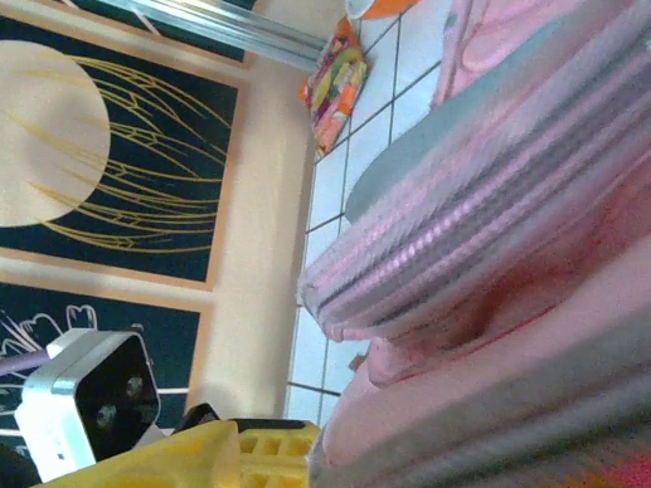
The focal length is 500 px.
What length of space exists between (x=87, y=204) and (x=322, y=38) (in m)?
0.44

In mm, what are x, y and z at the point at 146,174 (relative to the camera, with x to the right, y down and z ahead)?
(-252, -98, 692)

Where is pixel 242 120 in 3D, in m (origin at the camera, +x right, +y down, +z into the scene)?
(-0.127, -0.189, 0.762)

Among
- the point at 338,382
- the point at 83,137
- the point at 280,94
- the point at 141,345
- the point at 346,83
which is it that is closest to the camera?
the point at 141,345

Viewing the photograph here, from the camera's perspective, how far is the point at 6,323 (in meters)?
0.59

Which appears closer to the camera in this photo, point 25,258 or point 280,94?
point 25,258

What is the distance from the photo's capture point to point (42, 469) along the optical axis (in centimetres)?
17.3

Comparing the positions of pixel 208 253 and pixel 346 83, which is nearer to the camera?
pixel 346 83

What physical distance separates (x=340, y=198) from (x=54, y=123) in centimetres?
39.9

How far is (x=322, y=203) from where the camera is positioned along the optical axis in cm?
64.4

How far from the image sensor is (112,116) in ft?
2.25

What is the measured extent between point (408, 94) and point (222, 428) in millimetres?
456

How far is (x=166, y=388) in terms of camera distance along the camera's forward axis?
2.140ft

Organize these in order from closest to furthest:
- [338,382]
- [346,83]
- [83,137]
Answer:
[338,382] → [346,83] → [83,137]

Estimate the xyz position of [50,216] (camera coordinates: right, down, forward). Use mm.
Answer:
(-358, -35, 631)

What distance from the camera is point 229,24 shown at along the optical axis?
2.498 ft

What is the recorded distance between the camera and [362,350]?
0.47m

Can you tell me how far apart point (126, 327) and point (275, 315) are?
207mm

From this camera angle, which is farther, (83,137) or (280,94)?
(280,94)

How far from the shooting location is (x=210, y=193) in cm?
72.5

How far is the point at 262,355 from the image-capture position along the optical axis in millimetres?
710

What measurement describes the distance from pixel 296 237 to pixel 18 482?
53.3 cm

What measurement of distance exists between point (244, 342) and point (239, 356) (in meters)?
0.02
